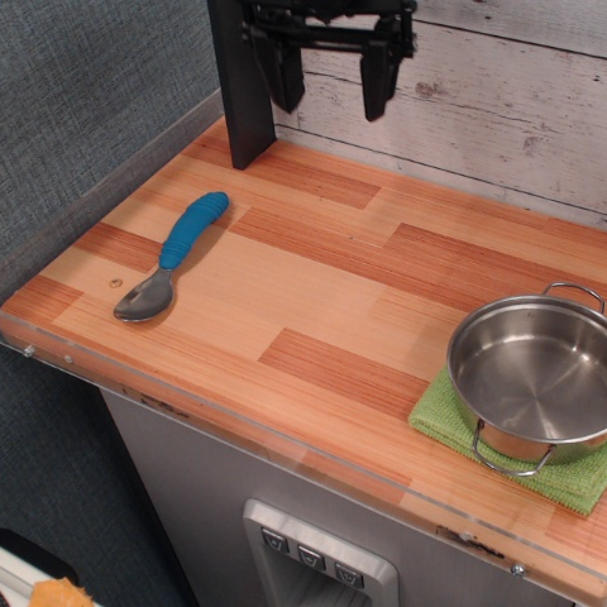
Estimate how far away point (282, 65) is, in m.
0.439
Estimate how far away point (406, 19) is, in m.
0.407
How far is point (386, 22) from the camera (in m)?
0.414
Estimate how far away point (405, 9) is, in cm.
39.9
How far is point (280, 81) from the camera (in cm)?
44.3
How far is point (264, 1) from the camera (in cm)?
41.8
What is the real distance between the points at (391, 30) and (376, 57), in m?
0.016
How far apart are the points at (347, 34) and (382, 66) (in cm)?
2.8
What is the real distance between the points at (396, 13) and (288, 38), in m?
0.068
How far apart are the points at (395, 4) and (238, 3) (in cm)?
8.9
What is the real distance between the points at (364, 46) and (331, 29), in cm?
2.8
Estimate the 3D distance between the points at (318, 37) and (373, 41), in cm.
3.6
